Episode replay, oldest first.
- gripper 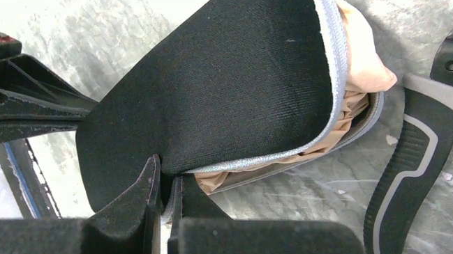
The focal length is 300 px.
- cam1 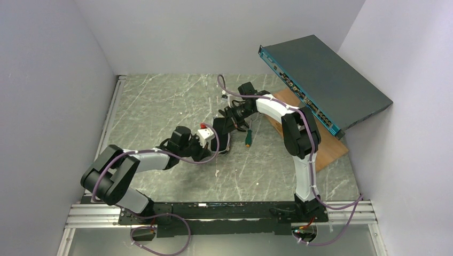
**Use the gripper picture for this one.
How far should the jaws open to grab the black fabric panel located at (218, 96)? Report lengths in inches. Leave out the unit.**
2.6

